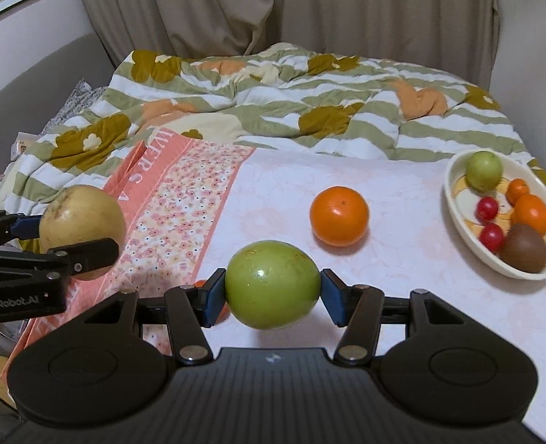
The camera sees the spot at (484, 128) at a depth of 629 millimeters.
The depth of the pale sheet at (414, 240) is 258 millimeters.
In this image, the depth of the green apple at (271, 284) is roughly 118 millimeters.
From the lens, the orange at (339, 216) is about 239 millimeters away.
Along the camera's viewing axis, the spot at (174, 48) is 1143 millimeters out.
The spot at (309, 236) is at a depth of 280 millimeters.
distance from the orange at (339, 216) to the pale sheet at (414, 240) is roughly 94 millimeters
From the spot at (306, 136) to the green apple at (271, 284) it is 637 millimeters.
